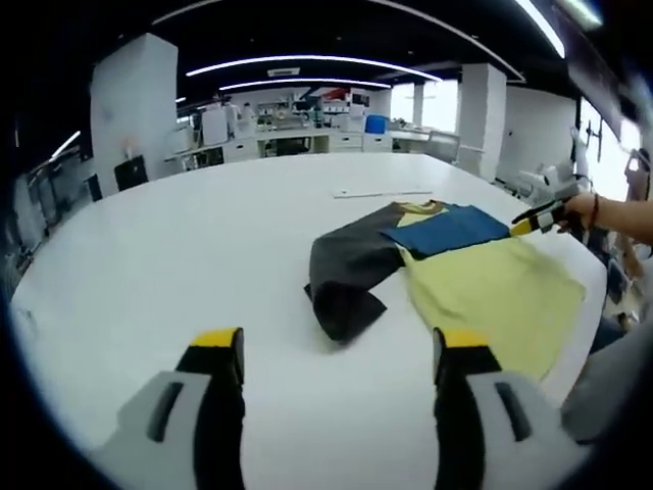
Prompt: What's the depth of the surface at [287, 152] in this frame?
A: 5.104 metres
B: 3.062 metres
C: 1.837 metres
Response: B

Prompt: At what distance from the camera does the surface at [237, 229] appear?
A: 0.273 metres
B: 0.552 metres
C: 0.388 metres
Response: C

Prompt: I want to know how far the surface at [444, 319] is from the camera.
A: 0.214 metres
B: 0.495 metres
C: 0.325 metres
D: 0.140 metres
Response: A

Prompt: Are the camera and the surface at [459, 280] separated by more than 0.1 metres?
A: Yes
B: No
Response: A

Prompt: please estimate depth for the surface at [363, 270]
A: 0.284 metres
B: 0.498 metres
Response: A

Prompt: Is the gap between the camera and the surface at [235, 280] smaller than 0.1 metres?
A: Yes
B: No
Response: B

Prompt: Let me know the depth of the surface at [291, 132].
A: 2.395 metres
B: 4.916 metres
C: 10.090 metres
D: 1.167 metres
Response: A

